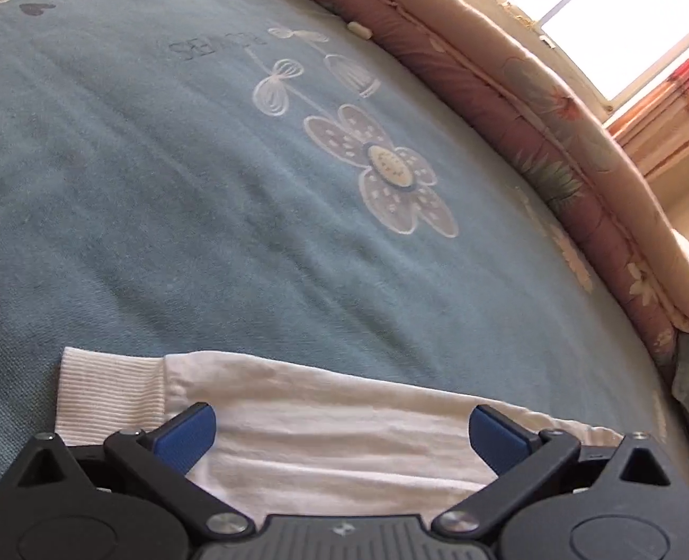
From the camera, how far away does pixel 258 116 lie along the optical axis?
28.2 cm

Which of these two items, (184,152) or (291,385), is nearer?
(291,385)

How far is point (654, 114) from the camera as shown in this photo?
1.583 meters

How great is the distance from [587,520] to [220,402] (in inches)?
5.28

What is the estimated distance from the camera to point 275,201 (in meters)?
0.236

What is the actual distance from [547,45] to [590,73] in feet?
1.078

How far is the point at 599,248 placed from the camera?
0.740 m

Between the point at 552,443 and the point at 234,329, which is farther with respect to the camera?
the point at 234,329

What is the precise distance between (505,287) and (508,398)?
5.30 inches

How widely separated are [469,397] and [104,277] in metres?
0.213

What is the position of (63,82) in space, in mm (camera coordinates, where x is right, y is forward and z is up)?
(-182, 186, 135)

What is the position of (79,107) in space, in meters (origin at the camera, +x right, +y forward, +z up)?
(-0.160, 0.184, 0.110)

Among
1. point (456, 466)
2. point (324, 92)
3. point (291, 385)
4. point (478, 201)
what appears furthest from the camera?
point (478, 201)

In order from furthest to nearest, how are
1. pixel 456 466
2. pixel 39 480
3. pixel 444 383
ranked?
pixel 444 383 > pixel 456 466 > pixel 39 480

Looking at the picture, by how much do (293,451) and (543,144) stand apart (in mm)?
777

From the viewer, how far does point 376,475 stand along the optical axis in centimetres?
16.5

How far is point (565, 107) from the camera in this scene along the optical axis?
0.650m

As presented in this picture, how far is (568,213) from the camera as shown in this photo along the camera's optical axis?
2.405 feet

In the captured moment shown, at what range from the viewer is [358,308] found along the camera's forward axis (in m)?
0.228

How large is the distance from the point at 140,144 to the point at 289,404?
0.548ft

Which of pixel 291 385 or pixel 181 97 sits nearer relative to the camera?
pixel 291 385

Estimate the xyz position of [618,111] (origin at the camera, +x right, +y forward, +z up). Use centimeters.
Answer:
(158.3, 173.5, 102.3)

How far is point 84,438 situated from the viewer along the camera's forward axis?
106mm
